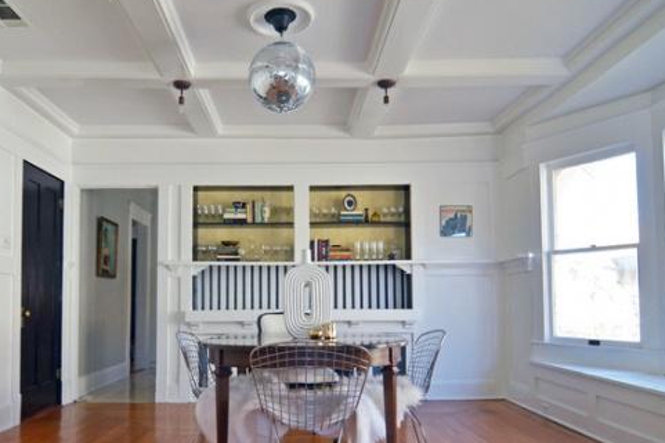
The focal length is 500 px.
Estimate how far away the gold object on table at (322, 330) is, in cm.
295.0
